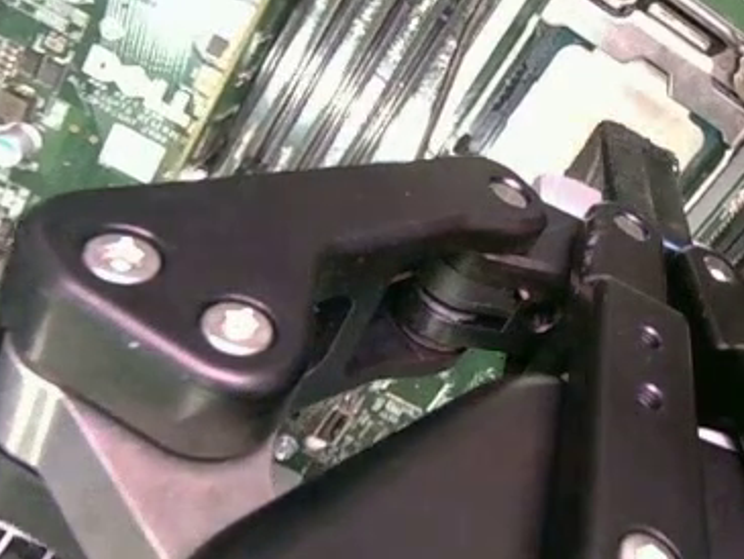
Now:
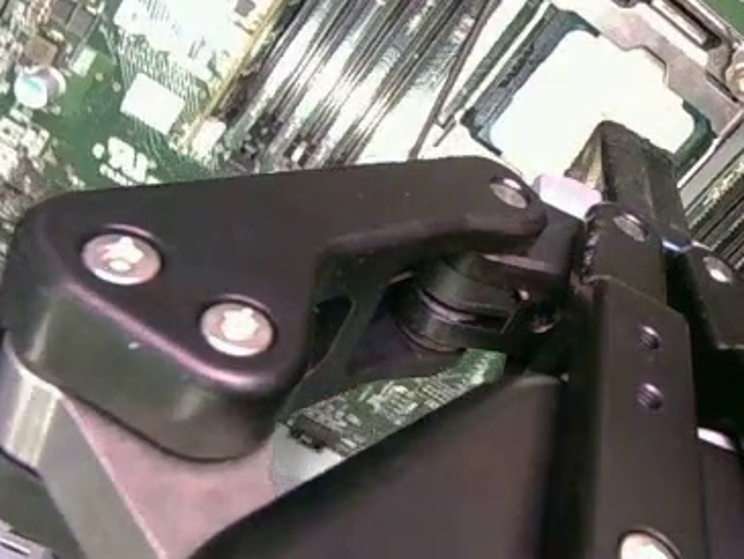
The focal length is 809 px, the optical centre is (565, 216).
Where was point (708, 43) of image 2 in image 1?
[712, 49]
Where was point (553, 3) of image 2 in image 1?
[542, 18]
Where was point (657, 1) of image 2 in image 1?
[654, 7]
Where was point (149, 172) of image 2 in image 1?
hidden
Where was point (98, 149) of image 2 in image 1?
hidden
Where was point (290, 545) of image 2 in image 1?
on the gripper
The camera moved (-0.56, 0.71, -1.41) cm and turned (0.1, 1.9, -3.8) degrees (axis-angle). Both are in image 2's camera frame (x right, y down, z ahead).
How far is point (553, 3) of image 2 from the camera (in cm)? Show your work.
Match in image 1: (542, 18)
Lens distortion: small
Without the rotation = (542, 18) rotated by (-0.1, -1.9, 3.8) degrees = (528, 17)
Shift in x = 528 - 553 = -25 px
Pixels from centre = 528 - 565 = -37 px
Depth = (focal length * move right - pixels from centre * move ahead) / shift = (809 * (-0.56) - (-37) * (-1.41)) / (-25) = (-453.04 - 52.17) / (-25) = -505.21 / (-25) = 20.2 cm
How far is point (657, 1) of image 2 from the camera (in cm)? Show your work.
Match in image 1: (654, 7)
Lens distortion: small
Without the rotation = (654, 7) rotated by (-0.1, -1.9, 3.8) degrees = (640, 15)
Shift in x = 640 - 657 = -17 px
Pixels from centre = 640 - 565 = 75 px
Depth = (focal length * move right - pixels from centre * move ahead) / shift = (809 * (-0.56) - 75 * (-1.41)) / (-17) = (-453.04 - (-105.75)) / (-17) = -347.29 / (-17) = 20.4 cm
